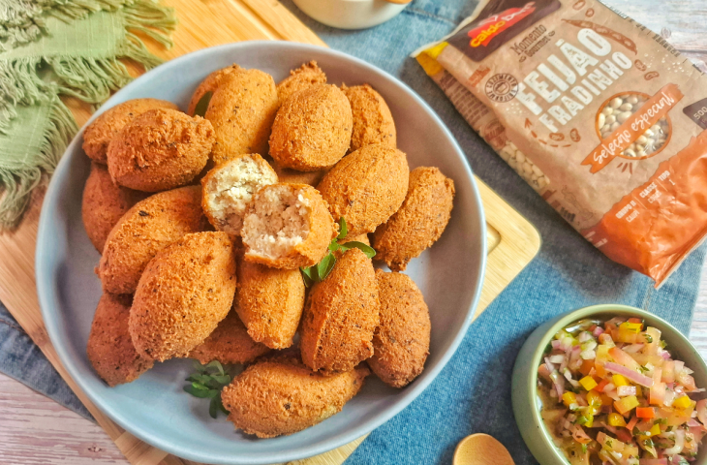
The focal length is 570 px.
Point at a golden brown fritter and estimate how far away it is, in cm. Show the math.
Pixel: (287, 396)
Edge pixels: (225, 406), (362, 385)
Size in pixels = √((362 - 225)² + (406 - 385)²) = 139 px
Real size ≈ 8.3 cm
Distance from the camera = focal length × real size / size in pixels = 570 × 8.3 / 139 = 34.0 cm
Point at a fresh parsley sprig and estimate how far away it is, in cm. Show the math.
Pixel: (330, 259)
Edge pixels: (304, 281), (355, 240)
Size in pixels = √((355 - 304)² + (281 - 240)²) = 65 px
Real size ≈ 3.9 cm
Distance from the camera = focal length × real size / size in pixels = 570 × 3.9 / 65 = 34.2 cm
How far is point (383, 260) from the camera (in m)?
0.38
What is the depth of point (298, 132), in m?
0.34
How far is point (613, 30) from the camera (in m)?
0.45
